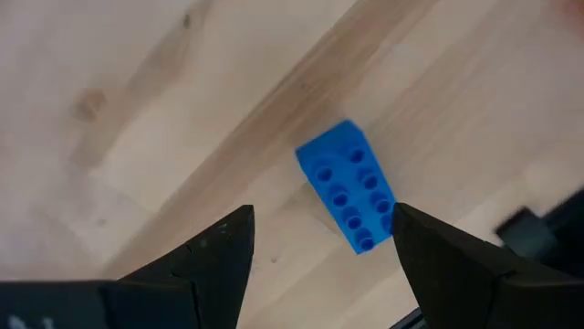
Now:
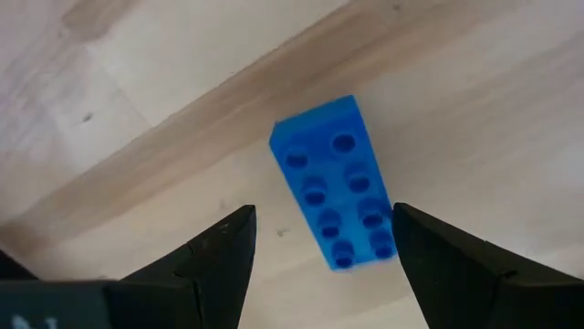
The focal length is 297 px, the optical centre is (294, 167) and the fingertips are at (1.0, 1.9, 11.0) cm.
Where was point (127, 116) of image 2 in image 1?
[134, 212]
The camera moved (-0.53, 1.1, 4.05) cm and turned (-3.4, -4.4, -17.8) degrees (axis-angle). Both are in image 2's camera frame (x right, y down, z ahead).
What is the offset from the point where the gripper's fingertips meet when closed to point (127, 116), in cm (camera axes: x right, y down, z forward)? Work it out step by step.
In image 1: (134, 212)
Lens distortion: small
With the camera's turn undone = (134, 212) rotated by (3.4, 4.4, 17.8) degrees = (159, 148)
Disparity in x = 159 - 127 = 32 px
Pixels from centre = 159 - 294 = -135 px
Depth = (focal length * move right - pixels from centre * move ahead) / disparity = (297 * (-0.53) - (-135) * 4.05) / 32 = (-157.41 - (-546.75)) / 32 = 389.34 / 32 = 12.2 cm
Right of the camera = (x - centre x) * depth / focal length = (127 - 294) * 12.2 / 297 = -6.9 cm
Down from the camera = (y - centre y) * depth / focal length = (116 - 167) * 12.2 / 297 = -2.1 cm
Offset = (right, down, depth) - fingertips = (-6.9, -2.1, 12.2) - (1.0, 1.9, 11.0) = (-7.9, -4.0, 1.2) cm
Would the fingertips close on that exact spot? no
